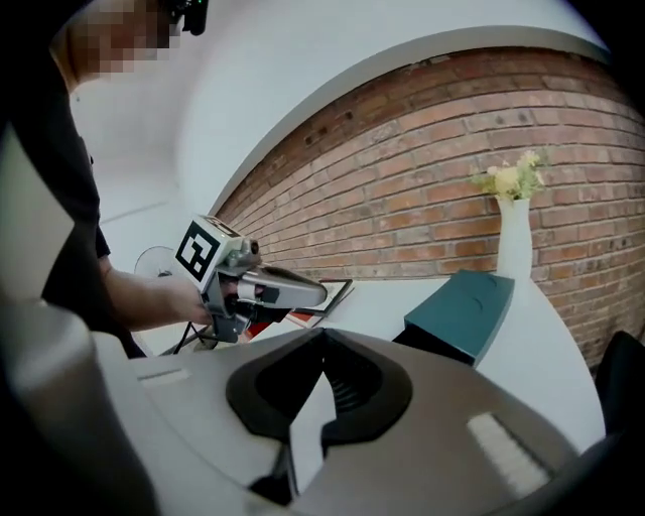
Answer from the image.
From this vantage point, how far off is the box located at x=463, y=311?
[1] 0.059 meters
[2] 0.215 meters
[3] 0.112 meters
[2]

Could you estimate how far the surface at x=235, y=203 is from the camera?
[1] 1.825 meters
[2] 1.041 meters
[2]

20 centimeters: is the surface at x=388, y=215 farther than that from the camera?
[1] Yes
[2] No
[1]

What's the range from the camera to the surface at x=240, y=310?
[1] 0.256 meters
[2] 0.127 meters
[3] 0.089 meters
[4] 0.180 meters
[4]

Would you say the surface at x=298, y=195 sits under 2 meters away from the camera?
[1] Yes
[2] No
[1]

